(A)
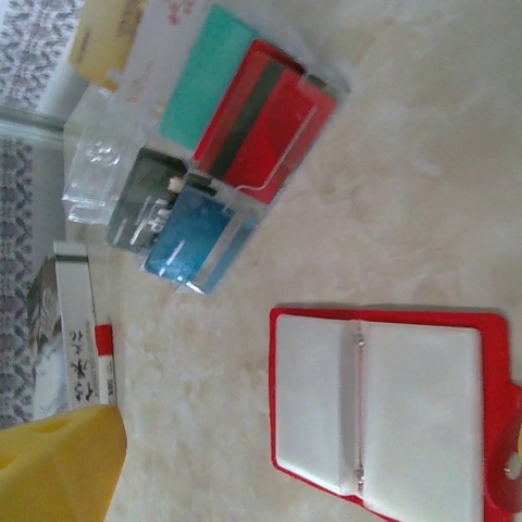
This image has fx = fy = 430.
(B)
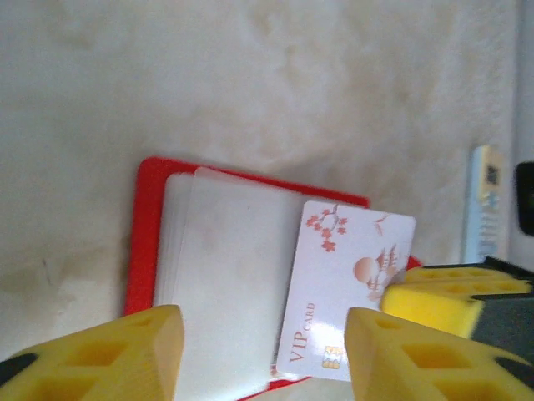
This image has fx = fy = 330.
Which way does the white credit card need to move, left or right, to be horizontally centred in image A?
right

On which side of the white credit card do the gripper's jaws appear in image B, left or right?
left

